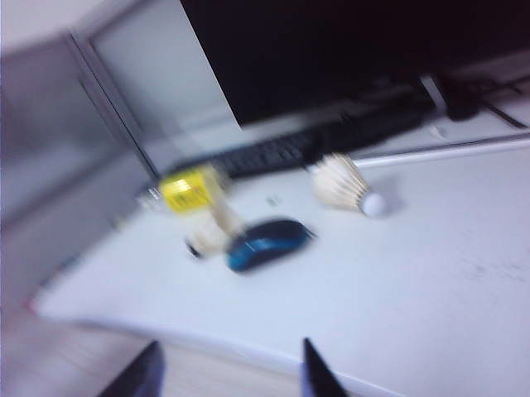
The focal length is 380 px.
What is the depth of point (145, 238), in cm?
63.8
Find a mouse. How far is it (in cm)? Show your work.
Pixel: (269, 240)
Edges: (228, 256), (304, 226)
Apparent size = √((304 - 228)² + (256 - 226)²) = 82 px
True size ≈ 9.1 cm
Distance from the camera = focal length · true size / apparent size = 380 · 9.1 / 82 = 42.2 cm
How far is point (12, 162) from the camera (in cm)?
79.8
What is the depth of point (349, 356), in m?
0.271
